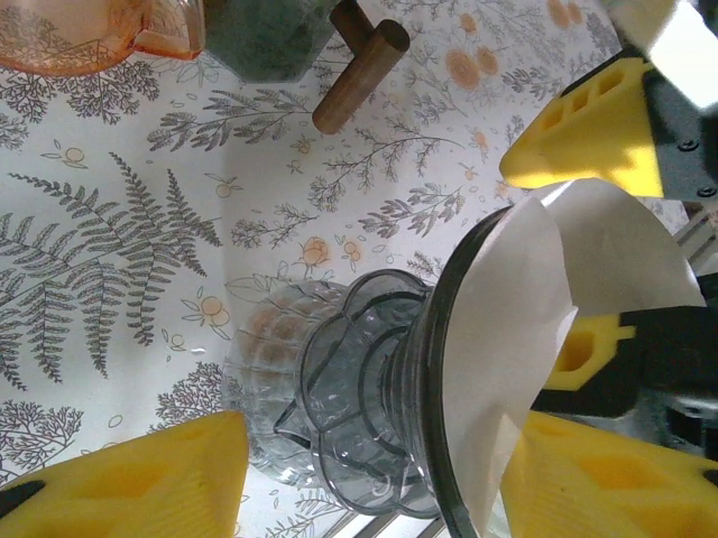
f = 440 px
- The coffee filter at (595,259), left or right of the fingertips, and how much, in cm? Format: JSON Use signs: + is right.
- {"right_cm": 6.5}
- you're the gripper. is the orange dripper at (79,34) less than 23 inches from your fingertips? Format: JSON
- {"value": true}
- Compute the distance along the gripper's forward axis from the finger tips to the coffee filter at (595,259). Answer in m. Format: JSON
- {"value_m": 0.045}
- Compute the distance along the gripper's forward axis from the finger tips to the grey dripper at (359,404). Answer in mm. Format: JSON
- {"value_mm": 54}
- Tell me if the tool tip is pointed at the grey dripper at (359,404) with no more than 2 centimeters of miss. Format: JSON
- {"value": false}
